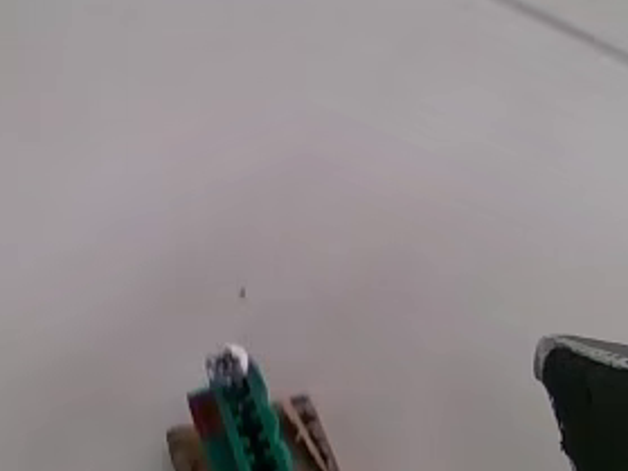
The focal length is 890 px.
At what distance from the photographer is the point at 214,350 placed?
0.517ft

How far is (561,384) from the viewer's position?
0.103 m

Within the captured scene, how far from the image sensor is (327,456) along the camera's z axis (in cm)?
13.7

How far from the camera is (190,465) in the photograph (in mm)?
137

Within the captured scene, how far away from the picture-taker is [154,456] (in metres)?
0.146

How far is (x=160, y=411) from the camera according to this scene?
0.150 meters

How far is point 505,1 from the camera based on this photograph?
218 mm
